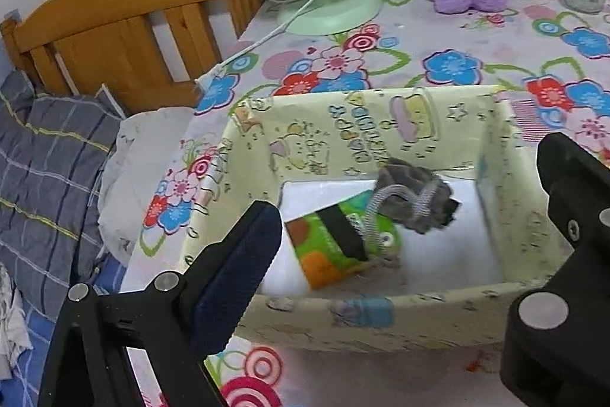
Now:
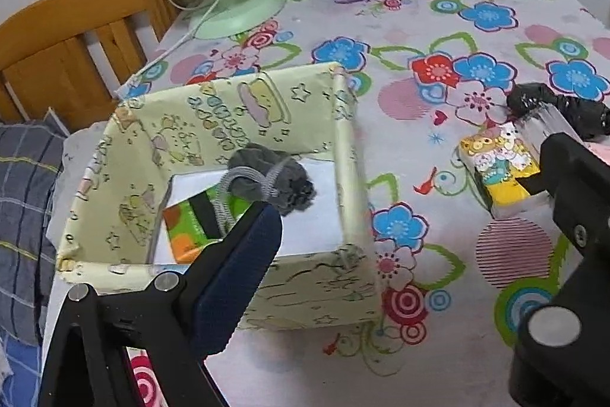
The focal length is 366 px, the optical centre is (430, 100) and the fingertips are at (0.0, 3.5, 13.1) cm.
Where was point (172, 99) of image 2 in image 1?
[307, 105]
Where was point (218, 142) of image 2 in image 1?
[352, 154]
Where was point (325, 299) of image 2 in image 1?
[484, 320]
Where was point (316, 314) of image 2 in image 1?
[474, 334]
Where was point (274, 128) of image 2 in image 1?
[419, 144]
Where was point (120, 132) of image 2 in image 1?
[241, 135]
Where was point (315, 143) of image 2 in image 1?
[454, 161]
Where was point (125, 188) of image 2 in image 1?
[243, 198]
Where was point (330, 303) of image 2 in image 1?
[488, 324]
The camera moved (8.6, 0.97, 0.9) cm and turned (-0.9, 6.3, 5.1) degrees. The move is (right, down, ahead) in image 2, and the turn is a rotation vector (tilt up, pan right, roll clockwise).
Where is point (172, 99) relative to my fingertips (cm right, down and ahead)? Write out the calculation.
Same point in image 1: (307, 105)
Lens distortion: too large to triangulate
Depth ≈ 23.1 cm
Right of the camera ≈ -19.8 cm
Down from the camera ≈ -0.1 cm
From the fingertips = (right, down, depth) - fingertips = (-19.8, -0.1, 23.1) - (0.0, 3.5, 13.1) = (-19.8, -3.6, 10.0) cm
Between the fingers? no
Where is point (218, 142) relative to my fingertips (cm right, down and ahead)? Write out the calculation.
Same point in image 1: (352, 154)
Lens distortion: too large to triangulate
Depth ≈ 26.2 cm
Right of the camera ≈ -17.3 cm
Down from the camera ≈ 3.5 cm
From the fingertips = (right, down, depth) - fingertips = (-17.3, 3.5, 26.2) - (0.0, 3.5, 13.1) = (-17.3, 0.0, 13.1) cm
Between the fingers? no
